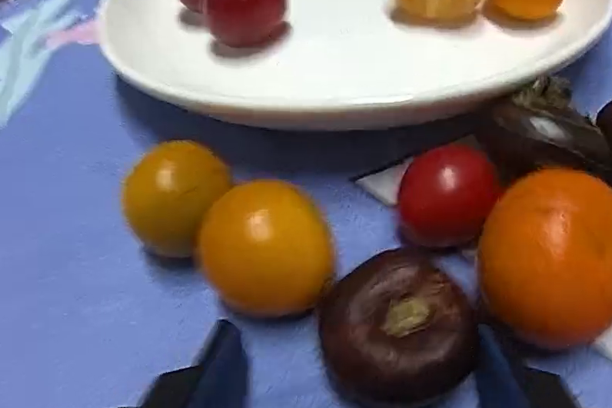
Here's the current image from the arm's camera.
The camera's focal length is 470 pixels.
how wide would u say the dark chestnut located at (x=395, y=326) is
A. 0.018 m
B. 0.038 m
B. 0.038 m
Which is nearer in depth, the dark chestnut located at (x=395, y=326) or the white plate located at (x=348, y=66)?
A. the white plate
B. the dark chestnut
B. the dark chestnut
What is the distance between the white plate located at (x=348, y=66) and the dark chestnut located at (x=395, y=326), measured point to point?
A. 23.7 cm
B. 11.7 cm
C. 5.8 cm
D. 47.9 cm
B. 11.7 cm
